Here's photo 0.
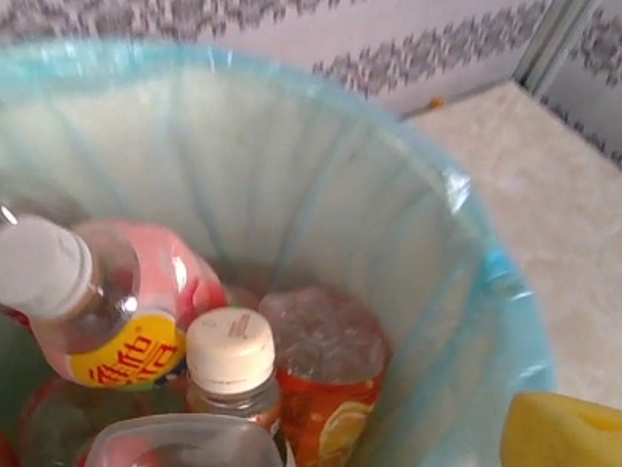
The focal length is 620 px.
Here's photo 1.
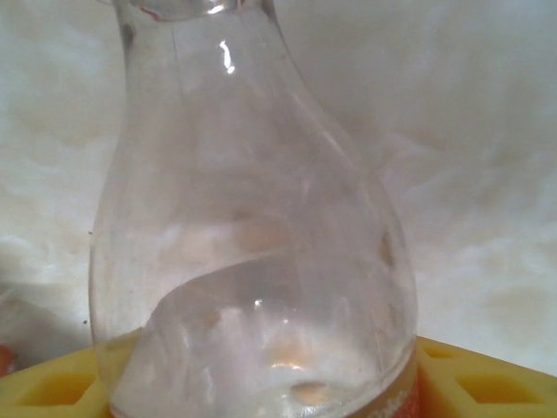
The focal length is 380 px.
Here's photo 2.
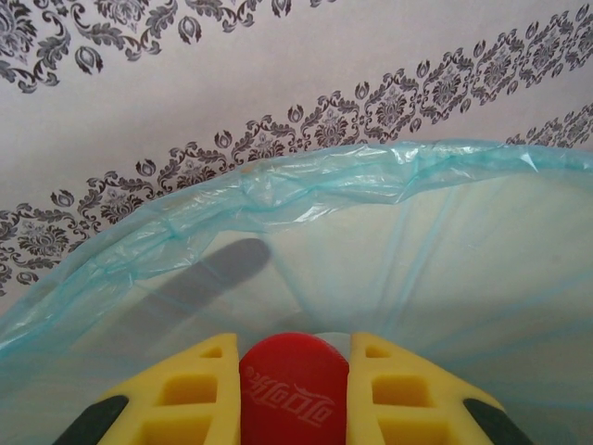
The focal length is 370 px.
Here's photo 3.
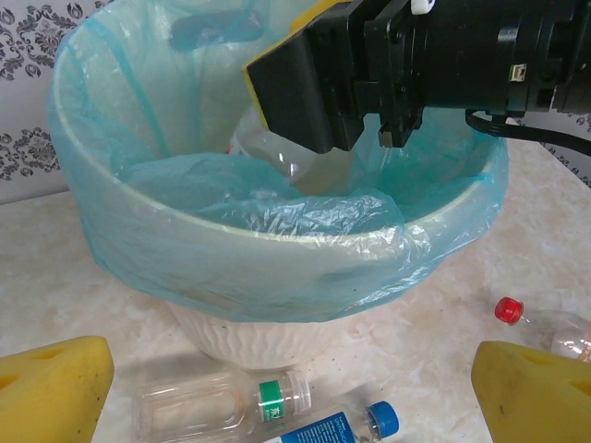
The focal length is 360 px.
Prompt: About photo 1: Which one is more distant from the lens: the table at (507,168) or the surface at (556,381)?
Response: the table at (507,168)

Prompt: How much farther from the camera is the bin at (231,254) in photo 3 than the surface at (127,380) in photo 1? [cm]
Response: 8.0 centimeters

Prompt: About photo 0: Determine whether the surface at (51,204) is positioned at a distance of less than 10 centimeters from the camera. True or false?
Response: false

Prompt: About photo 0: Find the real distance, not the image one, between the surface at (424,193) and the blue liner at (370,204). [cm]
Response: roughly 3.3 centimeters

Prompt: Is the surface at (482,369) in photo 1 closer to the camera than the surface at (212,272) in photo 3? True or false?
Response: true

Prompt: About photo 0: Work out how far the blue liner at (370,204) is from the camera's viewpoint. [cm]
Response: roughly 27.5 centimeters

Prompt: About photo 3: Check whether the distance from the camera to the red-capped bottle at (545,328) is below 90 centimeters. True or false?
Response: true

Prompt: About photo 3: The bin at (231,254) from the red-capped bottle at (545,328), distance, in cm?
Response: roughly 49.5 centimeters

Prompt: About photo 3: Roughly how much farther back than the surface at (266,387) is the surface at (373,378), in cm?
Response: roughly 6.3 centimeters

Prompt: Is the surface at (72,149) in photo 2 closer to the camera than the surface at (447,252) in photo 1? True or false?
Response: false

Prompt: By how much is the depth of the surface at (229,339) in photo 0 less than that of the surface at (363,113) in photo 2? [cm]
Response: 8.8 centimeters

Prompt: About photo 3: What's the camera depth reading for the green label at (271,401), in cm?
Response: roughly 34.0 centimeters

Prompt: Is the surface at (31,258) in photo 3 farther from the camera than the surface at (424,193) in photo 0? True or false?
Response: true

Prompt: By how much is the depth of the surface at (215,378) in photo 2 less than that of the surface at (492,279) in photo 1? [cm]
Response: 8.9 centimeters

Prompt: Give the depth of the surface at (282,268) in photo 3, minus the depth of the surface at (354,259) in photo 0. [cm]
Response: -14.1 centimeters

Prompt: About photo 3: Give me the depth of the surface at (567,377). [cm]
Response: roughly 7.0 centimeters

